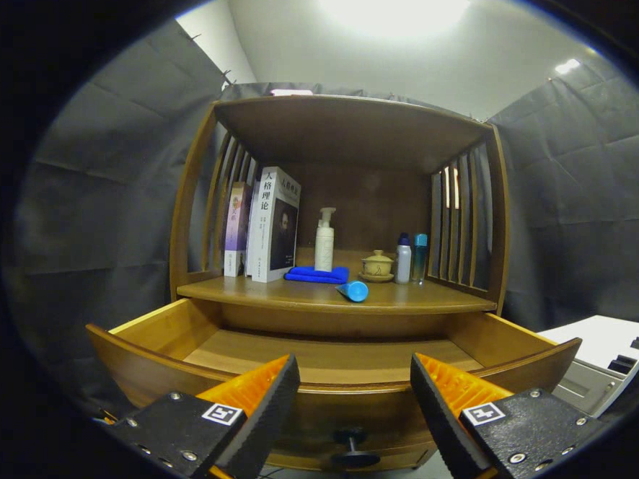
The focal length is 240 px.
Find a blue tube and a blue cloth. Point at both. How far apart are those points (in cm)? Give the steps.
Blue tube: pixel (355, 290), depth ≈ 34.7 cm
Blue cloth: pixel (301, 273), depth ≈ 51.8 cm
Gap across the image ≈ 12.1 cm
Depth gap = 51.8 - 34.7 = 17.1 cm
Total distance = √(gap across the image² + depth gap²) = √(12.1² + 17.1²) = 20.9 cm
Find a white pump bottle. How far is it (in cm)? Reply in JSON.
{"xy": [323, 232], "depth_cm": 56.1}
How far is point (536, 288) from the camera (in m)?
0.86
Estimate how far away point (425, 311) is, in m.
0.34
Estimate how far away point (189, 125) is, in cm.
75.9
